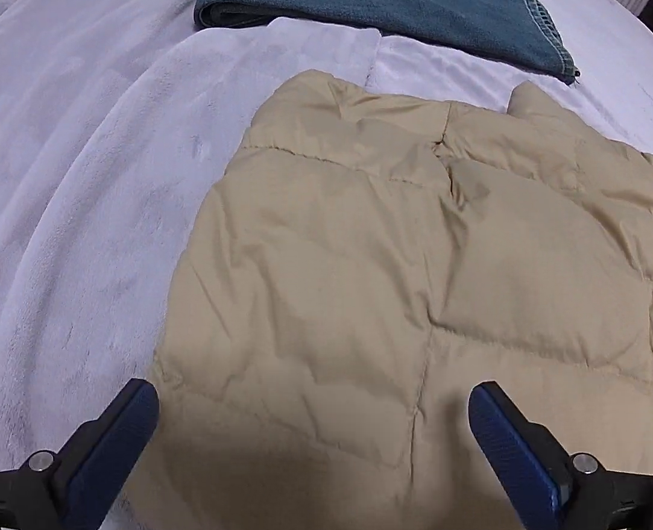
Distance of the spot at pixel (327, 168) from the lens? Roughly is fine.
18 cm
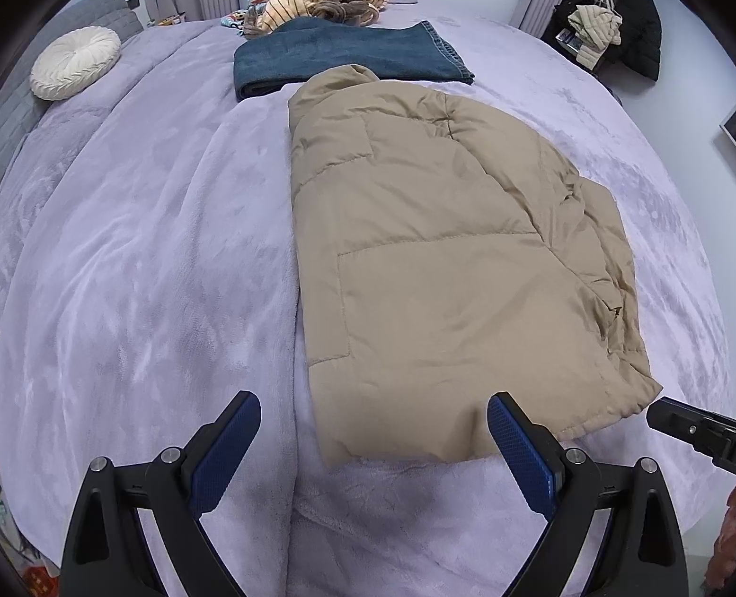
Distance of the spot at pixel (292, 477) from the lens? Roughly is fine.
19 cm
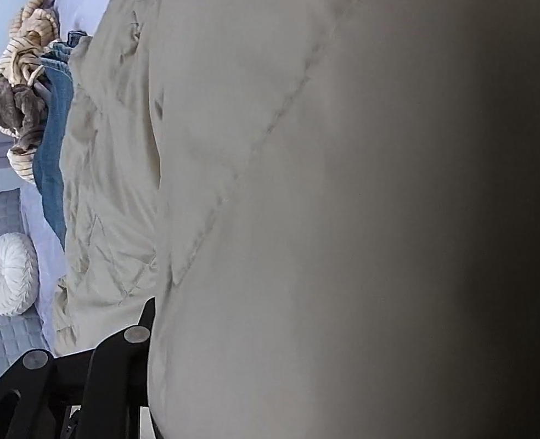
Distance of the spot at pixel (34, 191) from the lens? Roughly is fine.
118 cm
